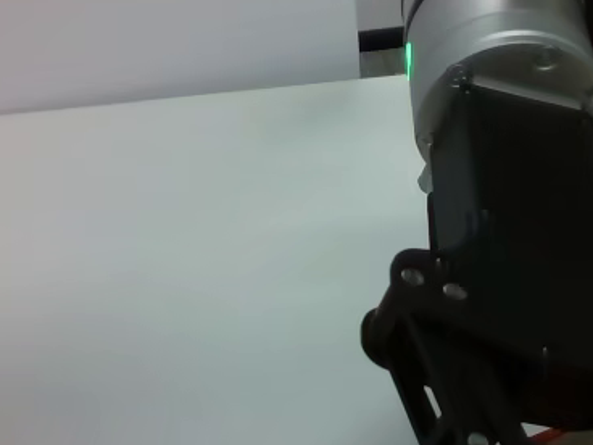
The 3D distance between the spot at pixel <371, 221> and the spot at pixel <210, 273> comes to 10.9 centimeters.
From the viewpoint of this photo, the spot at pixel <76, 363> is 53.3 centimeters away.
The spot at pixel <50, 271> appears at a camera distance of 61.0 centimeters.
A string stretched from the spot at pixel <568, 268> to the spot at pixel <539, 215> would measure 2.0 centimeters.
The image puts the spot at pixel <371, 221> at a depth of 62.4 centimeters.
The distance separating the spot at pixel <57, 282> and the spot at pixel <50, 271> is roughly 1.4 centimeters.
